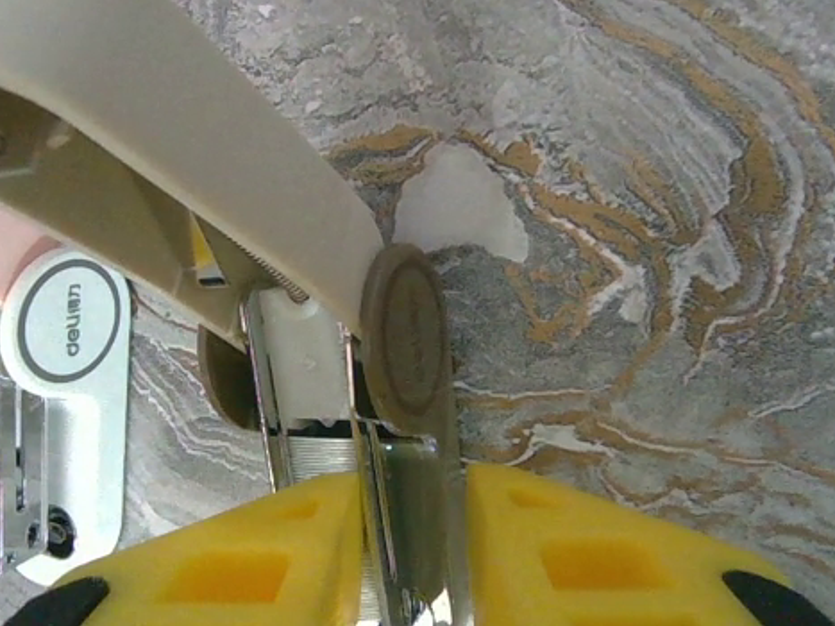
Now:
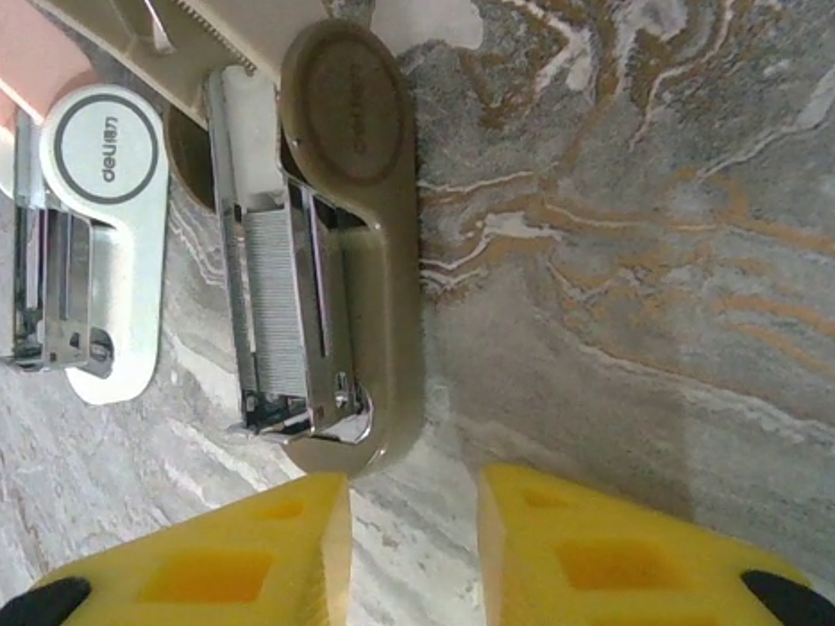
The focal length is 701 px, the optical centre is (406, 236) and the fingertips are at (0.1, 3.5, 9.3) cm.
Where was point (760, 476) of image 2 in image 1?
out of view
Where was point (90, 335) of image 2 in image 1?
[47, 517]
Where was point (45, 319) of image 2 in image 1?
out of view
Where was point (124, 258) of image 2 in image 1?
[83, 429]
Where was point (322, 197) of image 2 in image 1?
[385, 426]
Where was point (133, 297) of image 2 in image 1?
[97, 471]
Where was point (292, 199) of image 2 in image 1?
[359, 433]
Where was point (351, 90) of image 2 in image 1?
[410, 318]
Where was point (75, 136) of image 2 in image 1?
[39, 314]
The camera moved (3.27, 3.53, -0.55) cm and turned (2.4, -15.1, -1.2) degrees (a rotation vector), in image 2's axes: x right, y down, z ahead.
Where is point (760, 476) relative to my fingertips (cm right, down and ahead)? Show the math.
Same point in image 1: out of view, so can't triangulate
Depth ≈ 7.6 cm
Right of the camera = (x - centre x) * depth / focal length = (760 - 406) * 7.6 / 701 = 3.8 cm
Down from the camera = (y - centre y) * depth / focal length = (476 - 236) * 7.6 / 701 = 2.6 cm
From the fingertips = (right, down, depth) - fingertips = (3.8, 2.6, 7.6) - (0.1, 3.5, 9.3) = (3.7, -0.9, -1.7) cm
Is that point where the fingertips would close? maybe
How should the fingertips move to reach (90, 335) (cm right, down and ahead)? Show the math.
Same point in image 1: (47, 517)
Lens distortion: small
Without the rotation = (47, 517) rotated by (-2.4, 15.1, 1.2) degrees = (247, 519)
Parallax in y = 519 - 335 = 184 px
Pixels from centre = 519 - 236 = 283 px
Depth = (focal length * move down - pixels from centre * move ahead) / parallax = (701 * 3.53 - 283 * (-0.55)) / 184 = (2474.53 - (-155.65)) / 184 = 2630.18 / 184 = 14.3 cm
Right of the camera = (x - centre x) * depth / focal length = (90 - 406) * 14.3 / 701 = -6.4 cm
Down from the camera = (y - centre y) * depth / focal length = (335 - 236) * 14.3 / 701 = 2.0 cm
From the fingertips = (right, down, depth) - fingertips = (-6.4, 2.0, 14.3) - (0.1, 3.5, 9.3) = (-6.5, -1.5, 5.0) cm
Is that point where the fingertips would close? no
